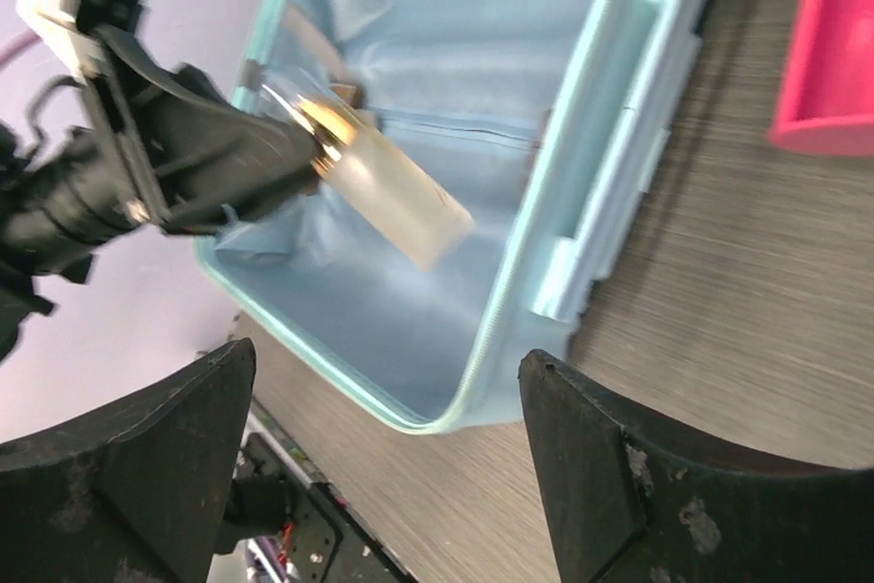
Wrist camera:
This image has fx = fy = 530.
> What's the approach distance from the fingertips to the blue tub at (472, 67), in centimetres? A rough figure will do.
37 centimetres more.
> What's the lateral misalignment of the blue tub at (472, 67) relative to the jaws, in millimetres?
Probably 70 millimetres to the right.
